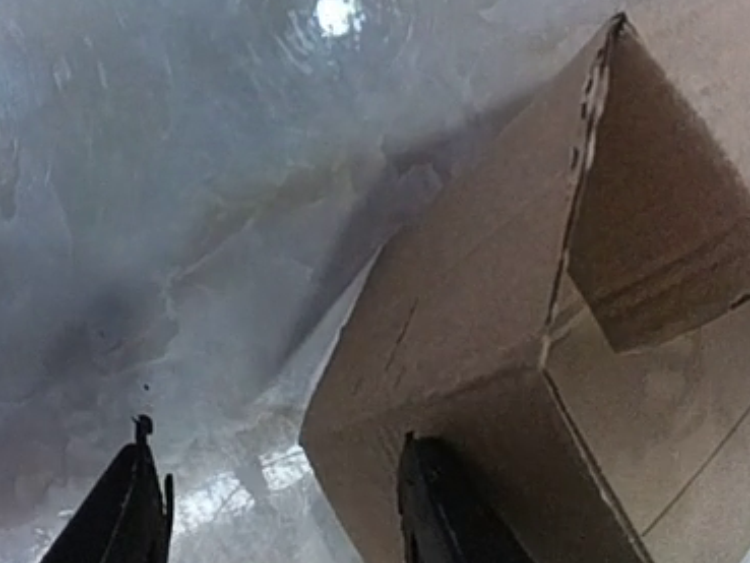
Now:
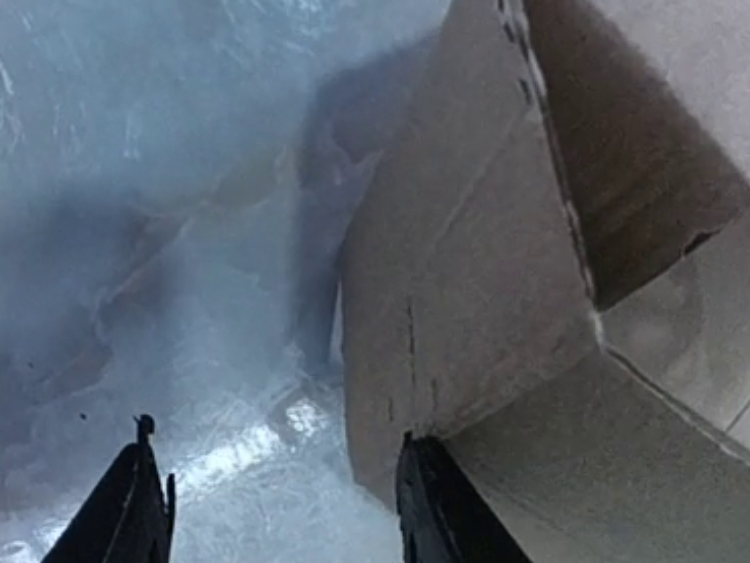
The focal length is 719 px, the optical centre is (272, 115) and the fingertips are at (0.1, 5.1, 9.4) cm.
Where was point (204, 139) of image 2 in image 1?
[273, 140]
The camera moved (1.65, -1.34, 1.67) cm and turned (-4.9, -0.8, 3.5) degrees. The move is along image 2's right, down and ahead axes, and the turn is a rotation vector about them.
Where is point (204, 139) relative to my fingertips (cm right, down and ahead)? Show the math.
Same point in image 1: (273, 140)
Lens distortion: small
With the camera's turn undone = (273, 140) rotated by (4.9, 0.8, -3.5) degrees = (283, 78)
Disparity in x = 283 − 204 = 79 px
Pixels from centre = 283 − 272 = 11 px
Depth = (focal length × move right − pixels from centre × move ahead) / disparity = (719 × 1.65 − 11 × 1.67) / 79 = (1186.35 − 18.37) / 79 = 1167.98 / 79 = 14.8 cm
Right of the camera = (x − centre x) × depth / focal length = (204 − 272) × 14.8 / 719 = -1.4 cm
Down from the camera = (y − centre y) × depth / focal length = (139 − 115) × 14.8 / 719 = 0.5 cm
From the fingertips = (right, down, depth) − fingertips = (-1.4, 0.5, 14.8) − (0.1, 5.1, 9.4) = (-1.5, -4.6, 5.4) cm
Between the fingers? no
